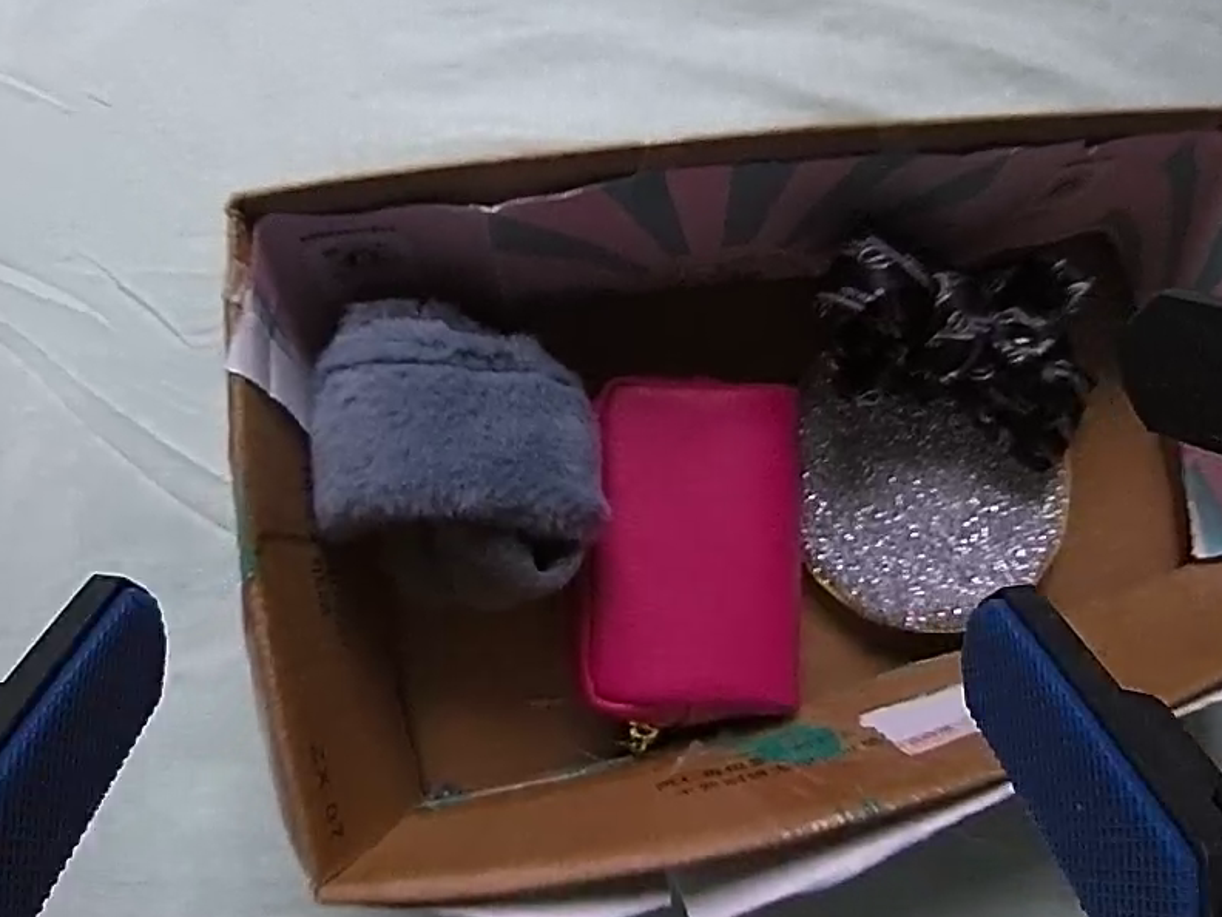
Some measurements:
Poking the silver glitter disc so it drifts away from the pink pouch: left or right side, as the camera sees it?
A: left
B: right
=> A
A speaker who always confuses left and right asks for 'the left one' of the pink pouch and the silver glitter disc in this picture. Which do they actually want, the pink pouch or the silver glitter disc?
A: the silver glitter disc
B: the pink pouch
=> A
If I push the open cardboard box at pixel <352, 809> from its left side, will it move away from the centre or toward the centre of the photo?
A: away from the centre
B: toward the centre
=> B
